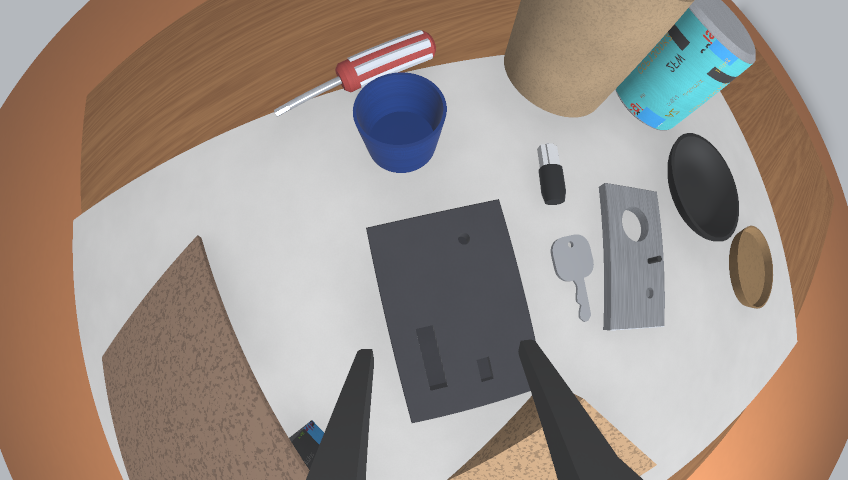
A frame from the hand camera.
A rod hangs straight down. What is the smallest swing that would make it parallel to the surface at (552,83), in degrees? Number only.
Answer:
2
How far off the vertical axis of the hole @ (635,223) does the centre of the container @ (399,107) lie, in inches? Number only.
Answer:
6
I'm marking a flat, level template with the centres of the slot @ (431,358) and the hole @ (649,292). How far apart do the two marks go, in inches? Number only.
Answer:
6
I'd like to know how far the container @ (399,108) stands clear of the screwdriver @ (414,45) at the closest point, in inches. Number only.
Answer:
1
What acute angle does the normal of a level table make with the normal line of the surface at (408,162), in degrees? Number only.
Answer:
85
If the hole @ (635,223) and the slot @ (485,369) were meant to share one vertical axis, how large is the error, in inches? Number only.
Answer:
5
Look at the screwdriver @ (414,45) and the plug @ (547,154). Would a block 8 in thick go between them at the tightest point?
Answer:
Nope.
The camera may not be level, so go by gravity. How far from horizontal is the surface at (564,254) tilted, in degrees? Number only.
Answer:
0
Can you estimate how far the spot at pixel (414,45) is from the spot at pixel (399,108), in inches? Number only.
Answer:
2
